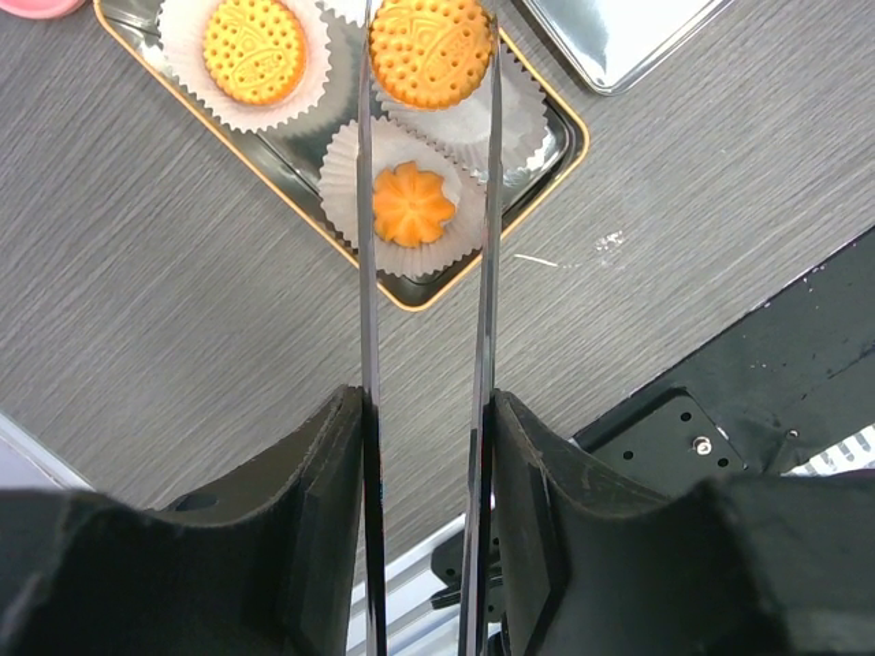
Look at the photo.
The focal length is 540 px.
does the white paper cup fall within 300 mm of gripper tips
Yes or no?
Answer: yes
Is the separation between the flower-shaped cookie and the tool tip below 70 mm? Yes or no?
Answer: no
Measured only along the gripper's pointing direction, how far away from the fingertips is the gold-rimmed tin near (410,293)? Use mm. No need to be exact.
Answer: 126 mm
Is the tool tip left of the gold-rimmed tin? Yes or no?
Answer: no
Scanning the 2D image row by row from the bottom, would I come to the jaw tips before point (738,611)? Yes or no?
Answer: no
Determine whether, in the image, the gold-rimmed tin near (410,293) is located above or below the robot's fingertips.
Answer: above
